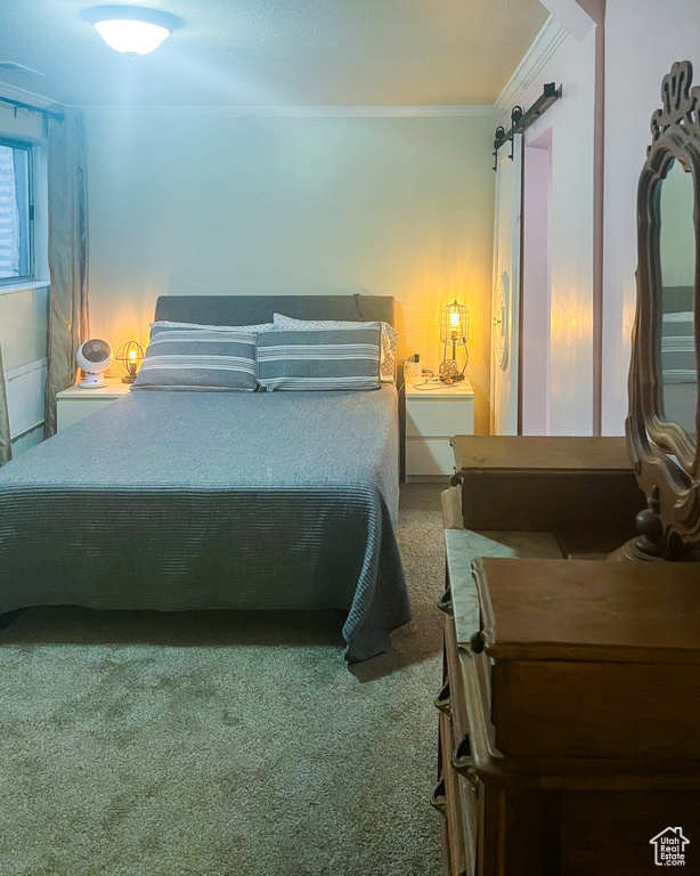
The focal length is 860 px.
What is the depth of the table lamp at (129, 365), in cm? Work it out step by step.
Endpoints: (137, 342), (122, 381)
Actual span ≈ 26.1 cm
Span in the image = √((137 - 122)² + (381 - 342)²) = 42 px
Distance = focal length × actual span / span in the image = 860 × 26.1 / 42 = 534.4 cm
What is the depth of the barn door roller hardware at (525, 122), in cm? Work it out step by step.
Endpoints: (560, 85), (495, 171)
Actual span ≈ 47.0 cm
Span in the image = √((560 - 495)² + (171 - 85)²) = 108 px
Distance = focal length × actual span / span in the image = 860 × 47.0 / 108 = 374.3 cm
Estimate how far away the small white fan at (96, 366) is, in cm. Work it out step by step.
Endpoints: (94, 338), (94, 388)
Actual span ≈ 29.1 cm
Span in the image = 388 - 338 = 50 px
Distance = focal length × actual span / span in the image = 860 × 29.1 / 50 = 500.5 cm
